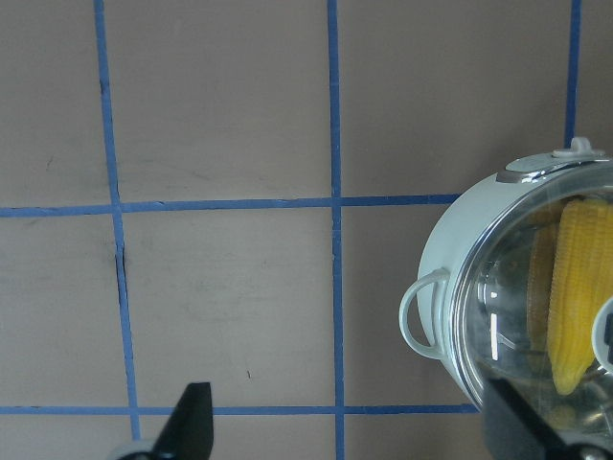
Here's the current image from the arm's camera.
1. How deep is the corn at (581, 282) relative to the fingertips, in the gripper's pointing direction?
0.221 m
2. The corn at (581, 282) sits on which side of the fingers, left or right?
right
